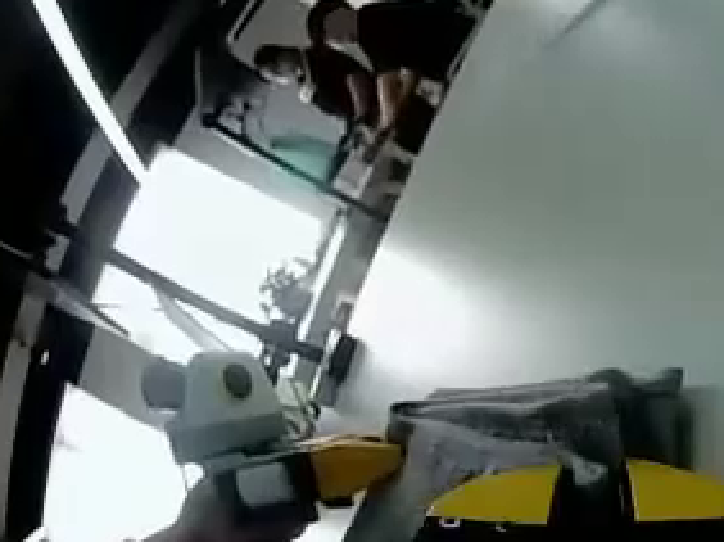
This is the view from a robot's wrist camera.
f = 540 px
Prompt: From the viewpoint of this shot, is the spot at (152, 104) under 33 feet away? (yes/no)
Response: yes

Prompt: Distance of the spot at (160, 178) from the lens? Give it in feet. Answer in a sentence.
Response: Relative to the camera, the spot at (160, 178) sits at a depth of 15.3 feet.

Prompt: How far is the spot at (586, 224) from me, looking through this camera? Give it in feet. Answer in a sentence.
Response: The spot at (586, 224) lies at roughly 0.7 feet from the camera.

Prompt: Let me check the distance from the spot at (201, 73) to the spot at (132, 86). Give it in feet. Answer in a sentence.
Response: The distance separating the spot at (201, 73) and the spot at (132, 86) is roughly 7.8 feet.

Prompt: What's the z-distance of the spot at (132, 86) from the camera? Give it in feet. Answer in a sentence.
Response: In camera coordinates, the spot at (132, 86) has a depth of 12.8 feet.

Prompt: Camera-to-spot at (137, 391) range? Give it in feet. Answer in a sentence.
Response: From the lens, the spot at (137, 391) is about 14.7 feet away.

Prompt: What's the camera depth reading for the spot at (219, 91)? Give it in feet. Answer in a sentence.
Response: The spot at (219, 91) lies at roughly 6.6 feet from the camera.

